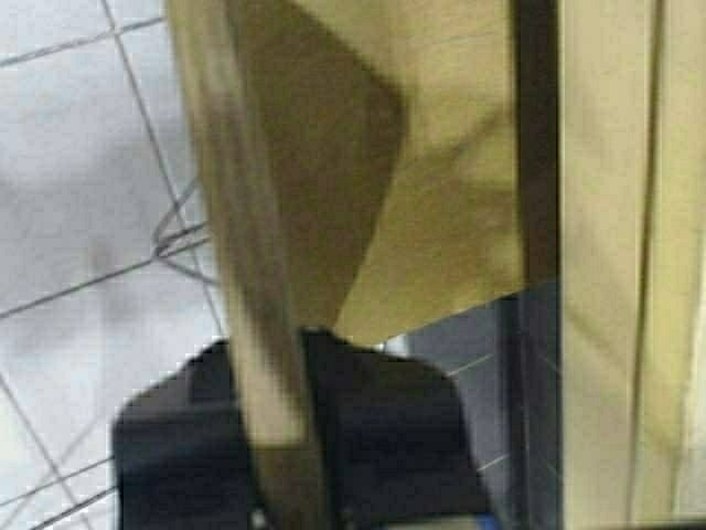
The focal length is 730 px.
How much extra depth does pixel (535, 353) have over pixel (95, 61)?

~295 millimetres.

